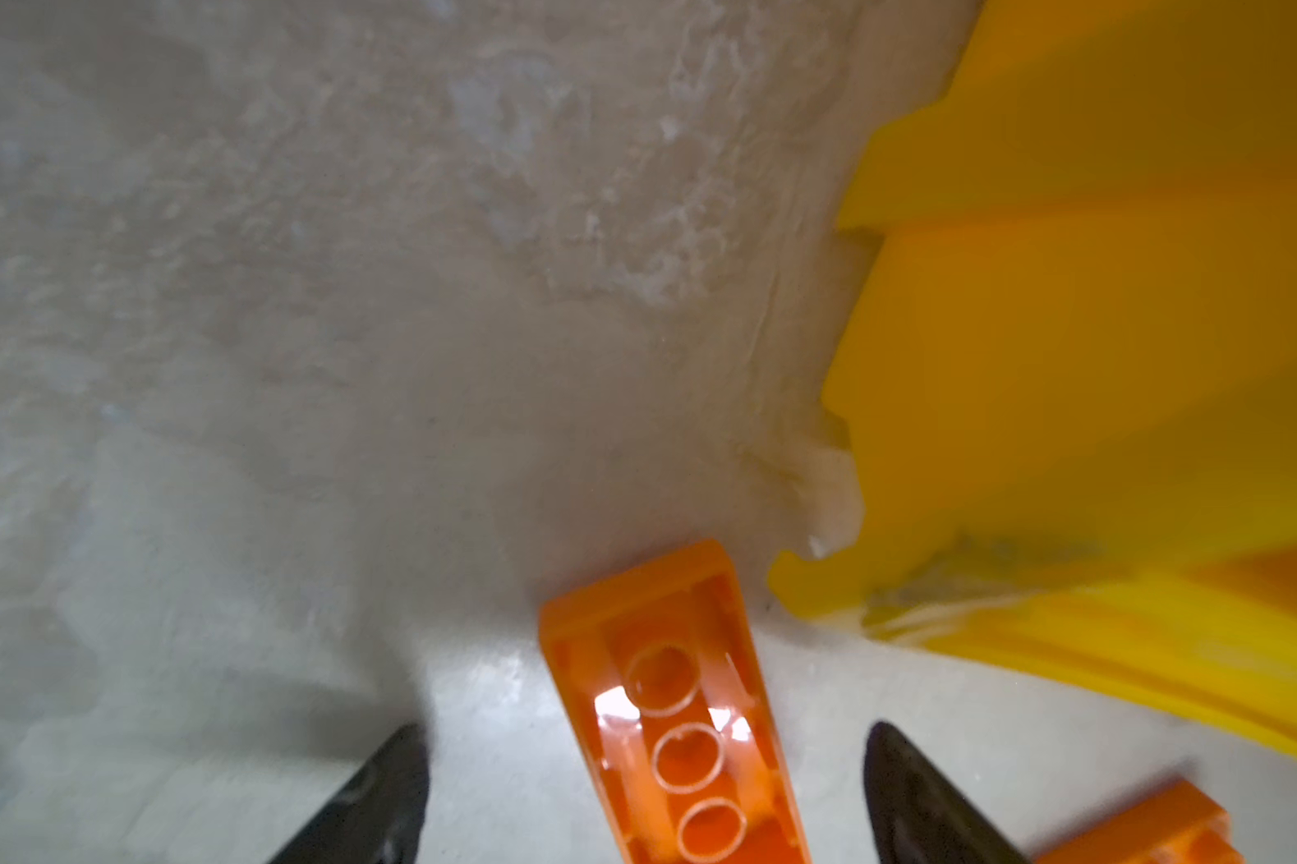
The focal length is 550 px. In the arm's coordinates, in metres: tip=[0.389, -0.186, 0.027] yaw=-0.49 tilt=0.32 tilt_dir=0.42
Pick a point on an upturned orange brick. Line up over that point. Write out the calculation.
Upturned orange brick: pixel (672, 742)
Going straight down, the gripper lands at: (639, 751)
Offset right in the picture ≈ 0.006 m
Offset up in the picture ≈ 0.001 m
Picture right, in the arm's axes = (cos(yaw), sin(yaw)) = (cos(-0.49), sin(-0.49)) = (0.882, -0.471)
Picture up, in the arm's axes = (-sin(yaw), cos(yaw)) = (0.471, 0.882)
Move = offset right · picture right + offset up · picture up = 0.006 · (0.882, -0.471) + 0.001 · (0.471, 0.882) = (0.006, -0.002) m
Target = tip + move = (0.389, -0.186) + (0.006, -0.002) = (0.395, -0.188) m
Length of the move = √(0.006² + (-0.002)²) = 0.006 m
Lined up before moving (within 0.02 m)? 0.006 < 0.02, so yes
